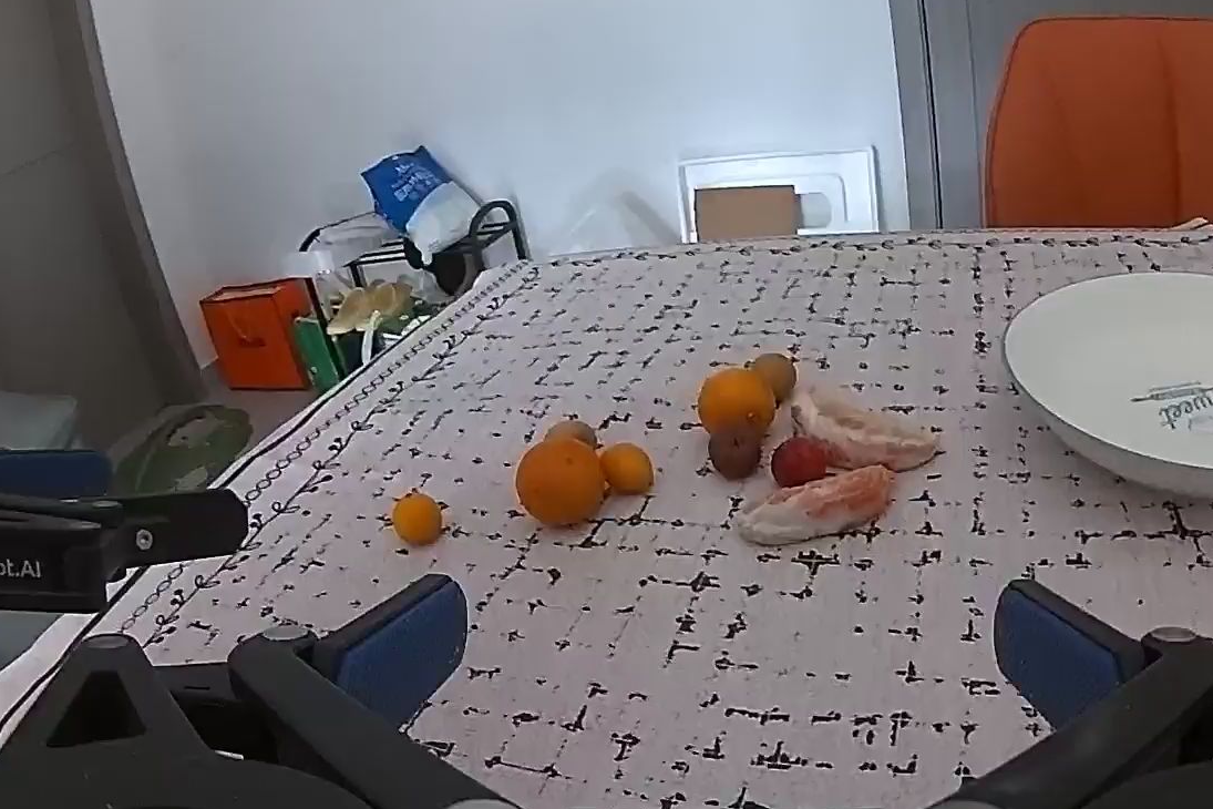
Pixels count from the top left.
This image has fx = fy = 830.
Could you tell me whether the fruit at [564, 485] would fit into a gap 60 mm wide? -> yes
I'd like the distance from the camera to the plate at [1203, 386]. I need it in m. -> 0.391
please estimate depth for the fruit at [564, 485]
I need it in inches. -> 14.6
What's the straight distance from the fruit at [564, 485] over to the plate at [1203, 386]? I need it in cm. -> 33.2
